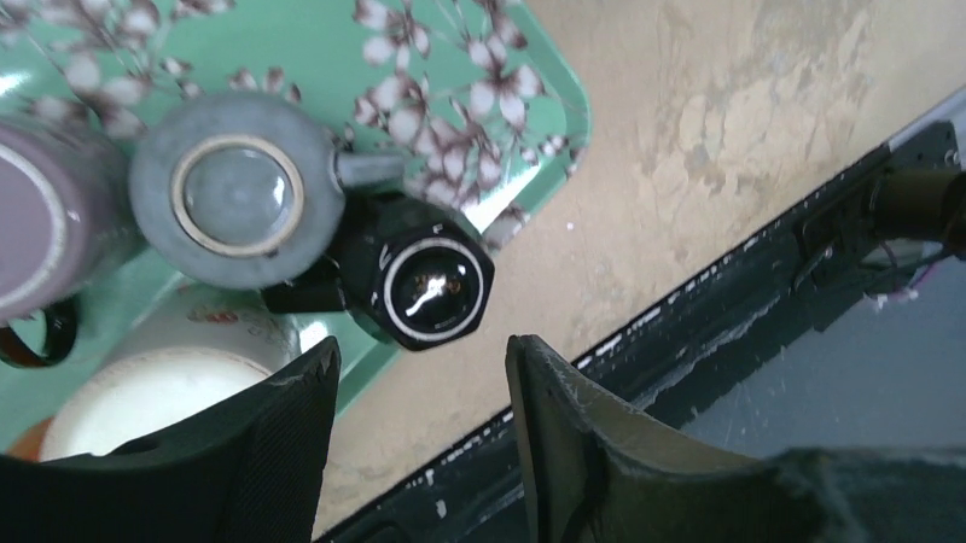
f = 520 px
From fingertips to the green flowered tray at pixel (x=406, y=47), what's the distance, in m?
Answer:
0.233
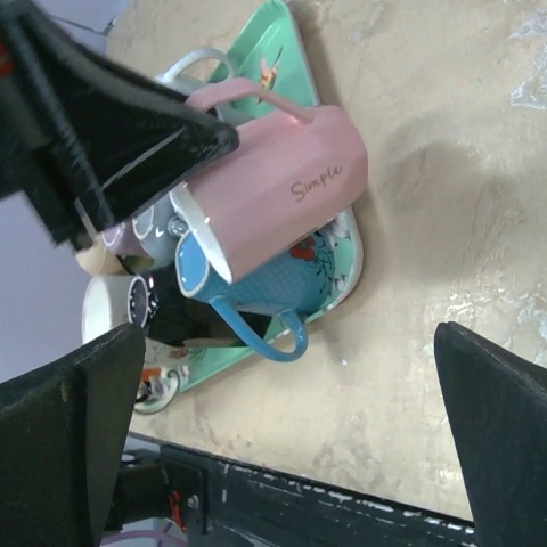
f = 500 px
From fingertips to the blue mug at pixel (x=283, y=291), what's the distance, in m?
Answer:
0.224
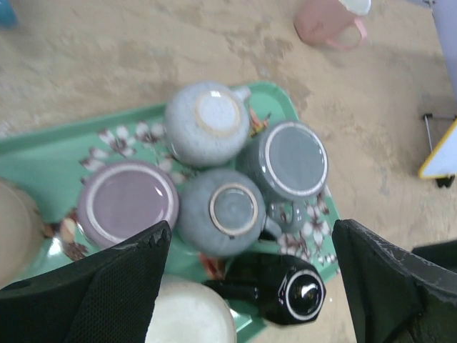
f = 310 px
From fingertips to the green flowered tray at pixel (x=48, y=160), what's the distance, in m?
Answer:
0.283
